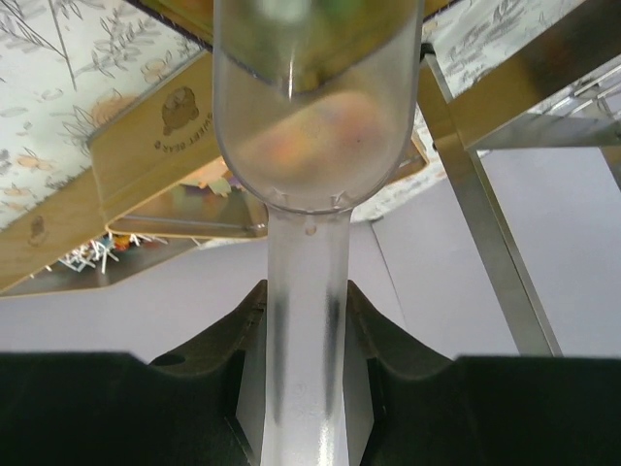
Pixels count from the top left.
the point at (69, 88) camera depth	19.1 centimeters
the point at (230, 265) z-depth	65.3 centimeters
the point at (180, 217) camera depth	30.3 centimeters
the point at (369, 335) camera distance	8.9 centimeters
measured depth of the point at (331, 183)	8.9 centimeters
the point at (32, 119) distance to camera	20.5 centimeters
